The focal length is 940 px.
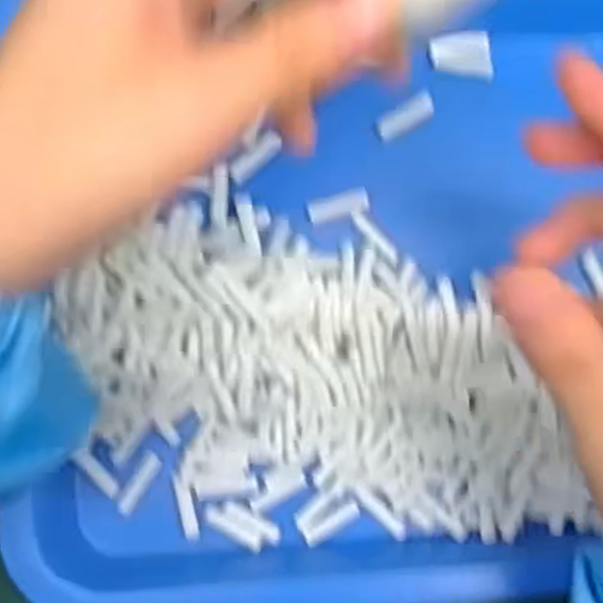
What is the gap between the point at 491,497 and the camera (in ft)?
1.111

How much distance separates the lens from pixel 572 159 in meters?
0.249

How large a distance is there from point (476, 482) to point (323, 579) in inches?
2.69

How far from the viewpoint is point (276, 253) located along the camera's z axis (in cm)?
34.5

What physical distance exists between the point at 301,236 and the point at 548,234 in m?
0.111

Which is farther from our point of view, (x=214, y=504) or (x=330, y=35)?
(x=214, y=504)

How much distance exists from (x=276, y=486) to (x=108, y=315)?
8.5 centimetres

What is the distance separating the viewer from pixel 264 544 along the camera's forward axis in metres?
0.341

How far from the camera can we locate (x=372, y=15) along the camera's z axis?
8.53 inches

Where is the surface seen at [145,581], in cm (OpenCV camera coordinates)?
(-5.6, 10.1, 33.3)

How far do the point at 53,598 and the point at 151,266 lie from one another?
0.392 feet

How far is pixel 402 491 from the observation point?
338mm

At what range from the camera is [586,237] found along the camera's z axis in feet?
0.861

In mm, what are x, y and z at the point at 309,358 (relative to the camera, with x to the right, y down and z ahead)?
(3, 20, 335)

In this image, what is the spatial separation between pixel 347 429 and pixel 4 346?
0.153 metres

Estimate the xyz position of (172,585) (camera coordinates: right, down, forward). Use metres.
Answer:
(-0.047, 0.103, 0.336)

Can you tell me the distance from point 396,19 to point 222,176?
14.2cm

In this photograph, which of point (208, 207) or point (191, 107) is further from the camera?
point (208, 207)

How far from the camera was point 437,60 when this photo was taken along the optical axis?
1.190ft

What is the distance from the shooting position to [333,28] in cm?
21.4

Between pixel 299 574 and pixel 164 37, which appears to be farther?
pixel 299 574
